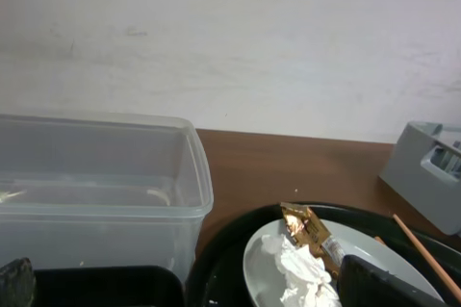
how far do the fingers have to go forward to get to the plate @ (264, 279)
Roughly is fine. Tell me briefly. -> That'd be 6 inches.
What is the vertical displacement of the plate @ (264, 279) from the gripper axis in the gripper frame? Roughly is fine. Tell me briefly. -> Nudge it 6 inches down.
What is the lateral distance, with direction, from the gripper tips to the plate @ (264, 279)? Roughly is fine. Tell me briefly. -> Estimate: 3 inches to the right.
